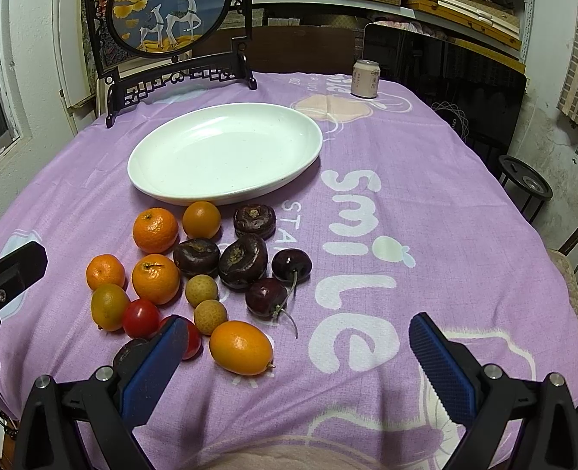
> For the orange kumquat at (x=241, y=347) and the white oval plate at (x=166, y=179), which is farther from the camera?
Farther: the white oval plate
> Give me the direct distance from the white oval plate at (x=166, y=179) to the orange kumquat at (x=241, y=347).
Approximately 243 millimeters.
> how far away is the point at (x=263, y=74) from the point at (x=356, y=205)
My estimate is 606 millimeters.
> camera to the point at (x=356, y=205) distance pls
It's 275 millimeters away.
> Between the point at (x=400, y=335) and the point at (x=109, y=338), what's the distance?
Around 229 millimeters, point to point.
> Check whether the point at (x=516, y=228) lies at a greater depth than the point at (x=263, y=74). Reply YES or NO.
NO
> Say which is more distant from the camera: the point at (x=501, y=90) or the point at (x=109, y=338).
The more distant is the point at (x=501, y=90).
